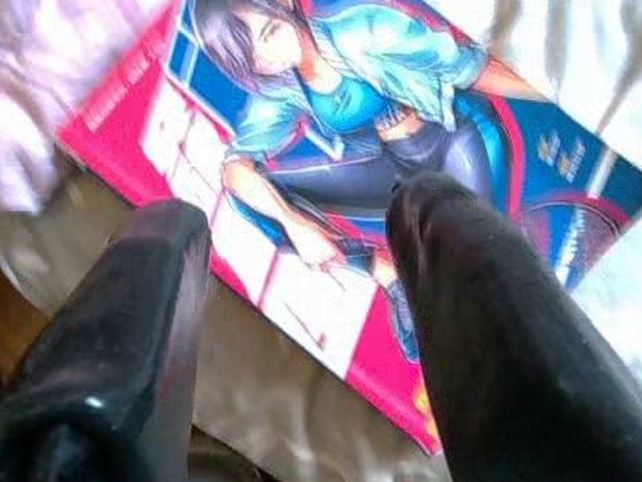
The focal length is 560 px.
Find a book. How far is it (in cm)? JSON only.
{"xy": [293, 86], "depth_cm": 24.1}
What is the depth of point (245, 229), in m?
0.242
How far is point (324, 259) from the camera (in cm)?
24.4
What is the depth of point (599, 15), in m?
0.250
